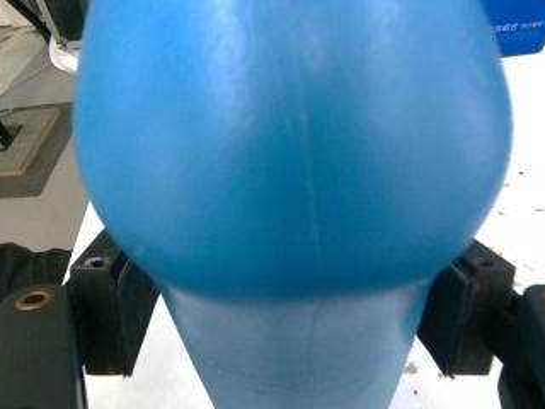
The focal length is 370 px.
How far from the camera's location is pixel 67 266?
1.231ft

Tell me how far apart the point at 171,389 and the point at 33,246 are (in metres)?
1.136

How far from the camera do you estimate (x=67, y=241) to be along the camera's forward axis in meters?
1.079

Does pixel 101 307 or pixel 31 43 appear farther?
pixel 31 43

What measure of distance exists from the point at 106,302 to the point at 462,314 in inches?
2.63

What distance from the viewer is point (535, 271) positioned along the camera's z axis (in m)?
0.205

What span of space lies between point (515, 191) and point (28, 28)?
9.599 ft

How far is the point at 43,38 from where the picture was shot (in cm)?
213.2

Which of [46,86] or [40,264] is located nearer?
[40,264]

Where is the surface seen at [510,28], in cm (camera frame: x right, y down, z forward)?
(20.1, -15.0, 33.4)

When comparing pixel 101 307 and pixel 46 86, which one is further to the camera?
pixel 46 86

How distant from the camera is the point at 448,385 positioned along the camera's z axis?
16.8 cm

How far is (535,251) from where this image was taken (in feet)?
0.701

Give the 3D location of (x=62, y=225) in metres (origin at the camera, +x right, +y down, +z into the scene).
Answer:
(-0.672, 0.068, 1.121)

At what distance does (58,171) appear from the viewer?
129.6cm

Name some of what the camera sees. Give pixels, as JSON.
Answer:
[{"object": "bottle", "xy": [295, 145]}]

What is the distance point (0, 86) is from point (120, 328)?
2248mm

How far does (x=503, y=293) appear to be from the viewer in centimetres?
7.2
